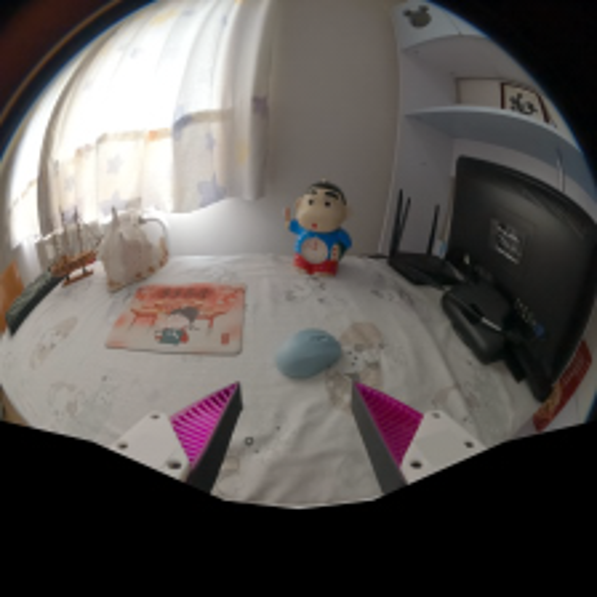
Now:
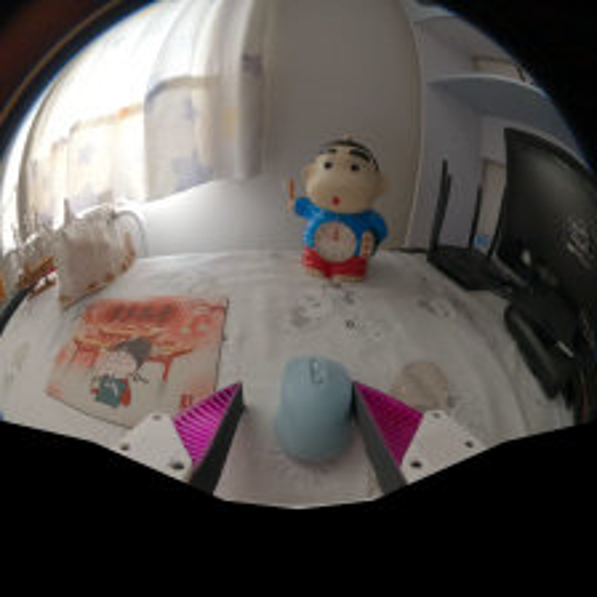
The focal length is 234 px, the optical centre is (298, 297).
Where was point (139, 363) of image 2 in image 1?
[191, 320]
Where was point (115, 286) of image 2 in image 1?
[158, 276]
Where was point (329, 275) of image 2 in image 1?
[310, 272]
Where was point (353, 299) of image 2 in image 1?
[324, 287]
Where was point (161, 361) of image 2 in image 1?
[206, 318]
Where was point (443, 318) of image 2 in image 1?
[387, 301]
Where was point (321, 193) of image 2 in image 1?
[305, 219]
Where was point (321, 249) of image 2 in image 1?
[305, 255]
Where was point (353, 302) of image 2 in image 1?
[324, 288]
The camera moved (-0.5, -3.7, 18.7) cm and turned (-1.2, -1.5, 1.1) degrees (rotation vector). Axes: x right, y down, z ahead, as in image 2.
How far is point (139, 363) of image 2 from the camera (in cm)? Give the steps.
In image 1: (191, 320)
Lens distortion: too large to triangulate
Estimated depth ~ 20.5 cm
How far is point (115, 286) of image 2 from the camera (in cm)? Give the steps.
In image 1: (158, 276)
Lens distortion: too large to triangulate
Estimated depth ~ 32.2 cm
